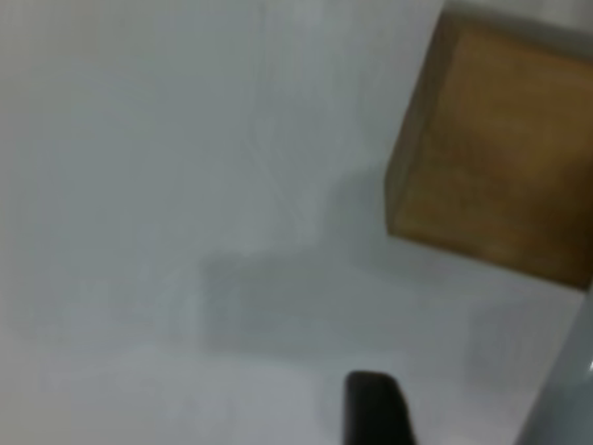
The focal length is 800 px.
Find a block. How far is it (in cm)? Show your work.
Position in the image: (525, 140)
Opposite edges: (489, 260), (556, 45)
Span in pixels = √((556 - 489)² + (260 - 45)²) = 225 px
True span ≈ 3.5 cm
Depth = focal length × true span / span in pixels = 800 × 3.5 / 225 = 12.4 cm
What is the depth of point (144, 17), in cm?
15.2
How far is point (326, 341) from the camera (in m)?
0.167
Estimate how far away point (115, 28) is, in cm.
15.4
